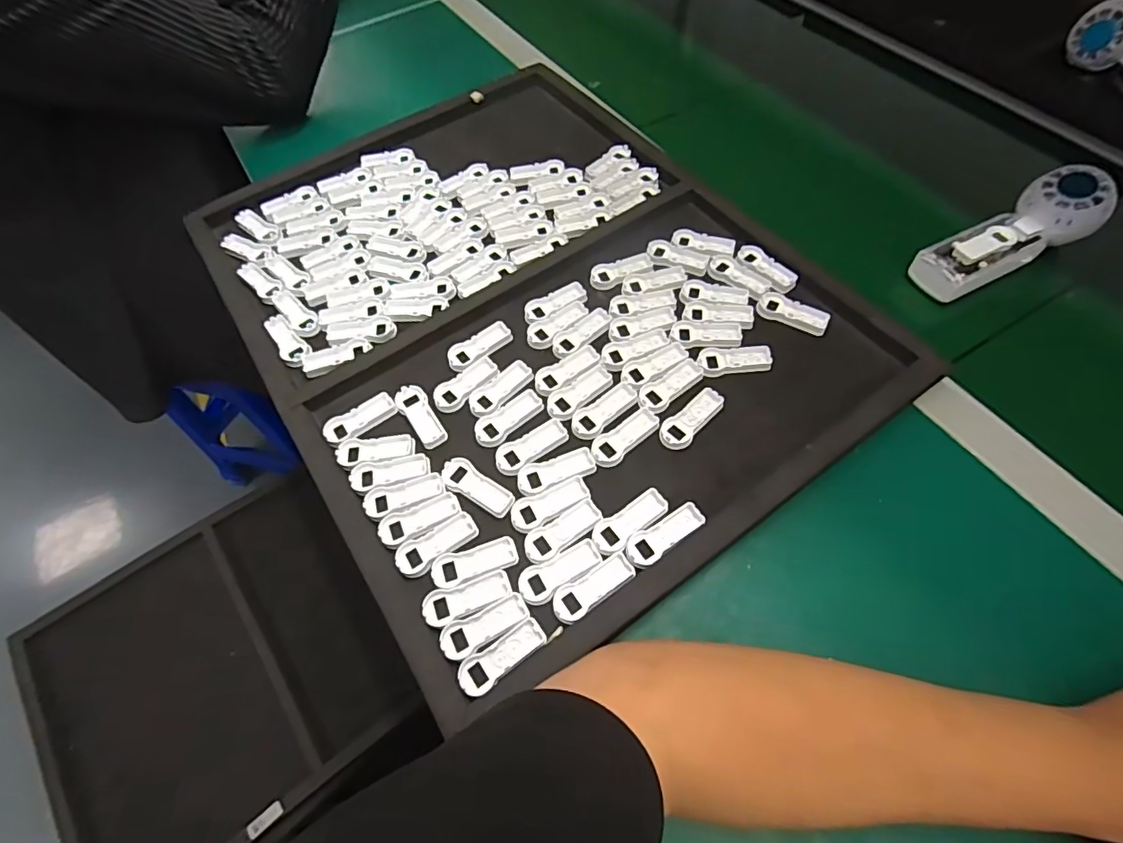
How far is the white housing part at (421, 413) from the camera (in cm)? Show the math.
Edge pixels: (403, 386), (437, 447)
Actual size ~ 5.3 cm
Size in the image = sqrt((437 - 403)**2 + (447 - 386)**2) = 70 px
Focal length ~ 540 px
Depth = focal length * actual size / size in the image = 540 * 5.3 / 70 = 40.9 cm
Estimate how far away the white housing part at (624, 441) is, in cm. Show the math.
Edge pixels: (596, 463), (656, 415)
Actual size ~ 5.6 cm
Size in the image = sqrt((656 - 596)**2 + (463 - 415)**2) = 77 px
Depth = focal length * actual size / size in the image = 540 * 5.6 / 77 = 39.3 cm
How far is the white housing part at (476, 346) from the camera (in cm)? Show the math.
Edge pixels: (448, 364), (510, 329)
Actual size ~ 5.8 cm
Size in the image = sqrt((510 - 448)**2 + (364 - 329)**2) = 71 px
Depth = focal length * actual size / size in the image = 540 * 5.8 / 71 = 44.1 cm
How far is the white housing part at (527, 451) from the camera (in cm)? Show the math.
Edge pixels: (496, 468), (563, 424)
Actual size ~ 5.8 cm
Size in the image = sqrt((563 - 496)**2 + (468 - 424)**2) = 80 px
Depth = focal length * actual size / size in the image = 540 * 5.8 / 80 = 39.1 cm
